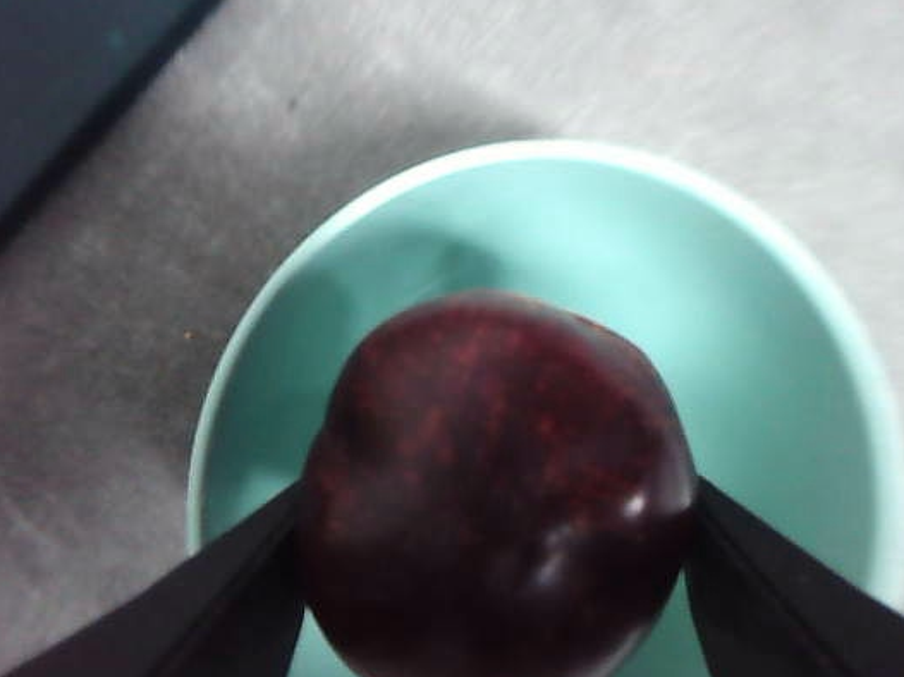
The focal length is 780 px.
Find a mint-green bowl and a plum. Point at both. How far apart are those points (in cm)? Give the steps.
Mint-green bowl: pixel (607, 232), depth ≈ 15.8 cm
Plum: pixel (495, 526), depth ≈ 9.2 cm
Gap across the image ≈ 4.7 cm
Depth gap = 15.8 − 9.2 = 6.6 cm
Straight-line distance = √(gap across the image² + depth gap²) = √(4.7² + 6.6²) = 8.1 cm
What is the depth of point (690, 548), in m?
0.112
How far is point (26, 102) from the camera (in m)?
0.175
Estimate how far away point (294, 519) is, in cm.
10.7
